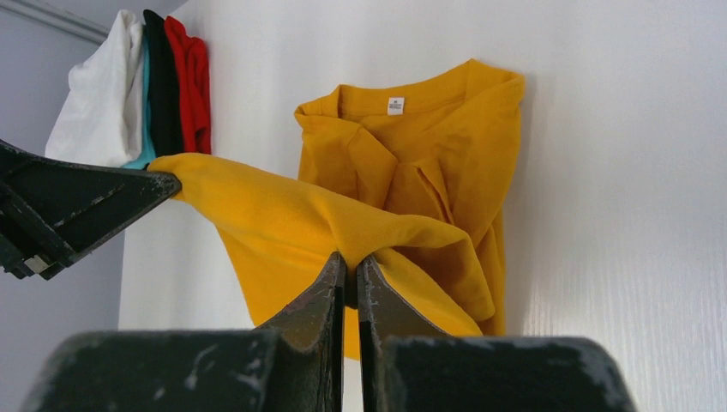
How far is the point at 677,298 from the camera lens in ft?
0.67

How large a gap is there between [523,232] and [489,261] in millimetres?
33

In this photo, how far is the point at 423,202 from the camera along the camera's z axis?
0.923ft

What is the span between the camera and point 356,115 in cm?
34.8

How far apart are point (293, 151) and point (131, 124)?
24.6 centimetres

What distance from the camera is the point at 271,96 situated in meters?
0.44

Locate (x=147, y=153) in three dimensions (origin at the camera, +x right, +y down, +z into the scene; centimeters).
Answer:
(-29.2, -7.4, 49.5)

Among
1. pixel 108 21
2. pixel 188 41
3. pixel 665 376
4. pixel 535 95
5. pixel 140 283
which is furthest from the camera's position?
pixel 108 21

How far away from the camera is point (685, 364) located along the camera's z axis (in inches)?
7.90

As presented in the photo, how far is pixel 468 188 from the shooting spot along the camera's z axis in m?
0.26

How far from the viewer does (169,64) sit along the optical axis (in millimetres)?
511

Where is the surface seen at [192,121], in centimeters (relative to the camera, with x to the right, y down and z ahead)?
(-23.5, -11.9, 50.6)

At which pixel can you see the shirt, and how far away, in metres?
(428,172), 0.271 metres

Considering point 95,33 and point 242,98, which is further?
point 95,33

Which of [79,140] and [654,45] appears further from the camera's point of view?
[79,140]

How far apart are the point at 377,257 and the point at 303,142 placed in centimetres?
26.0

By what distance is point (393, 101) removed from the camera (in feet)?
1.05

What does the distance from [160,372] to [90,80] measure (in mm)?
710
